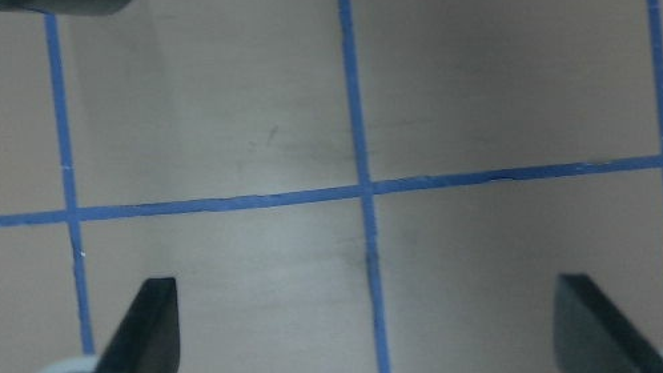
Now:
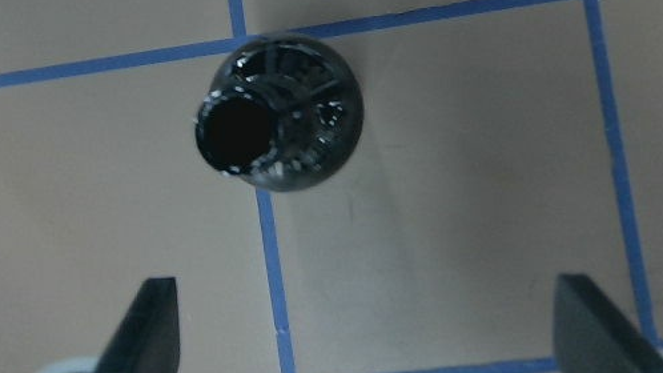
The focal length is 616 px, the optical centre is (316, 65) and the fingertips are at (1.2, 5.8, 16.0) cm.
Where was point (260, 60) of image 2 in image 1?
out of view
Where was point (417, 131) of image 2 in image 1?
[185, 5]
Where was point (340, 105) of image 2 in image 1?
out of view
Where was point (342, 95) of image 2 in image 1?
out of view
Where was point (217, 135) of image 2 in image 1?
out of view
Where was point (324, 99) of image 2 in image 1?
out of view
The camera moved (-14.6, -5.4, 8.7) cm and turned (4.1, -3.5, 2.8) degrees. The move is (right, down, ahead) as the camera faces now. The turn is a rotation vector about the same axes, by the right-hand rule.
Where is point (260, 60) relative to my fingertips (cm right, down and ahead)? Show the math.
In image 1: out of view, so can't triangulate
Estimated depth ≈ 27.0 cm
Right of the camera = (x − centre x) × depth ÷ focal length = (260 − 316) × 27.0 ÷ 616 = -2.5 cm
Down from the camera = (y − centre y) × depth ÷ focal length = (60 − 65) × 27.0 ÷ 616 = -0.2 cm
Offset = (right, down, depth) − fingertips = (-2.5, -0.2, 27.0) − (1.2, 5.8, 16.0) = (-3.7, -6.0, 11.0) cm
If I closed now, would that point be between the fingertips? no
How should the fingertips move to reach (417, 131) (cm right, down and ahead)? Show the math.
In image 1: (185, 5)
Lens distortion: small
Corrected for the turn = (185, 5) rotated by (-4.1, 3.5, -2.8) degrees = (223, 55)
Shift in x = 223 − 417 = -194 px
Pixels from centre = 223 − 316 = -93 px
Depth = (focal length × move right − pixels from centre × move ahead) ÷ shift = (616 × (-14.6) − (-93) × 8.7) ÷ (-194) = (-8993.6 − (-809.1)) ÷ (-194) = -8184.5 ÷ (-194) = 42.2 cm
Right of the camera = (x − centre x) × depth ÷ focal length = (417 − 316) × 42.2 ÷ 616 = 6.9 cm
Down from the camera = (y − centre y) × depth ÷ focal length = (131 − 65) × 42.2 ÷ 616 = 4.5 cm
Offset = (right, down, depth) − fingertips = (6.9, 4.5, 42.2) − (1.2, 5.8, 16.0) = (5.7, -1.3, 26.2) cm
If I closed now, would that point be between the fingertips? no
